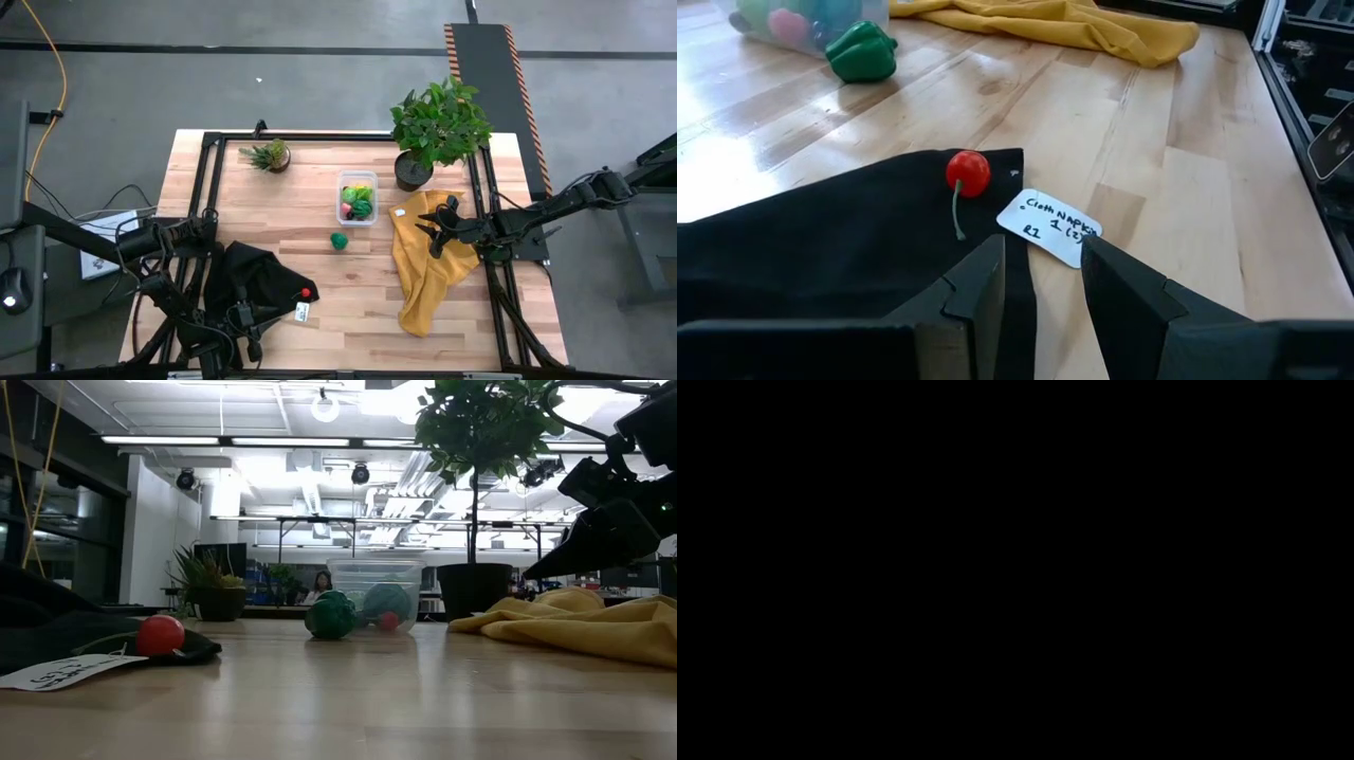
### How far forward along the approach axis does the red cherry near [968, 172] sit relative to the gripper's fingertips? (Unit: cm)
8.0 cm

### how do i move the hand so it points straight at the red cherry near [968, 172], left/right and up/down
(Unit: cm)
Left: 3.7 cm / up: 0.3 cm

